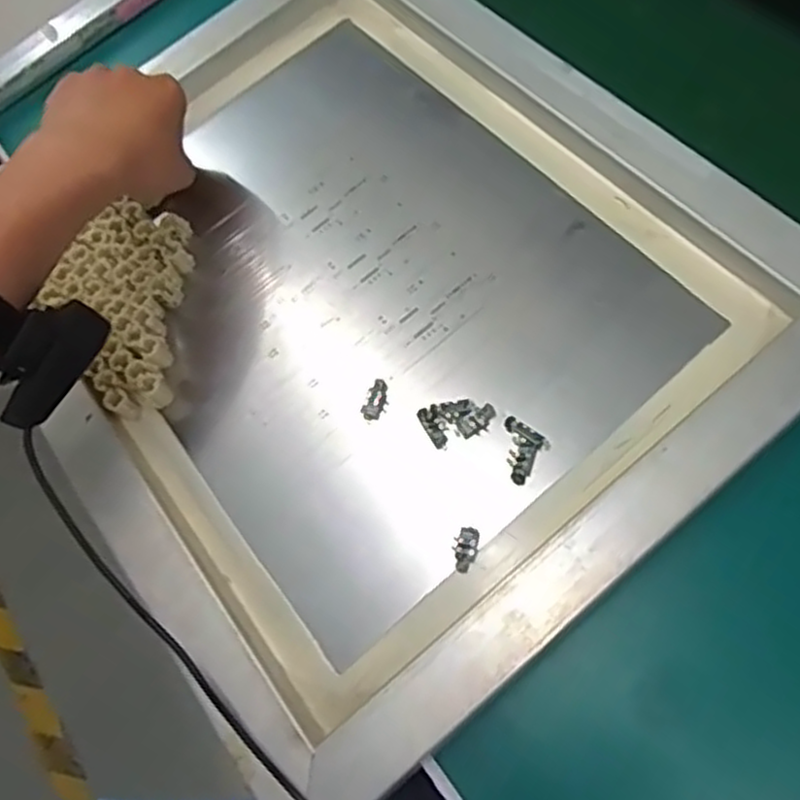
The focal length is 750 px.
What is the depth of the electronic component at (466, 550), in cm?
40.5
